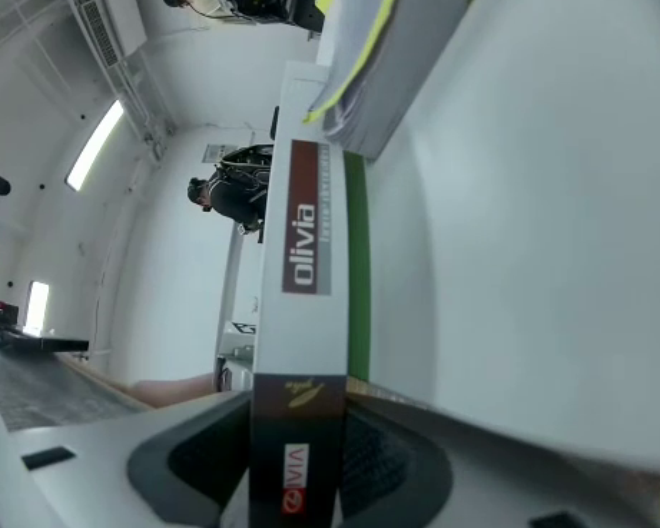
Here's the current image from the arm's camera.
Between pixel (x=176, y=170) and pixel (x=143, y=123), the nearer to the camera turns out to be pixel (x=143, y=123).
The range from the camera to pixel (x=116, y=282) is 2.13 m.
The camera sees pixel (x=249, y=112) at a depth of 3.14 m.
Pixel (x=204, y=316) lies at roughly 2.46 m from the camera.
The scene depth at pixel (x=132, y=336) is 2.05 m.
The camera sees pixel (x=116, y=349) at a depth of 1.92 m.
Straight-line distance, pixel (x=116, y=282) to pixel (x=176, y=170): 2.03 m.
